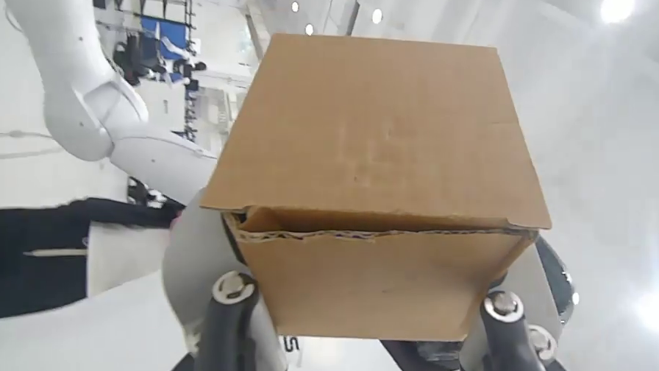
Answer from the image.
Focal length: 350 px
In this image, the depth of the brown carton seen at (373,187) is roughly 8.0 centimetres.
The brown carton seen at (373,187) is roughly 7.7 centimetres across.
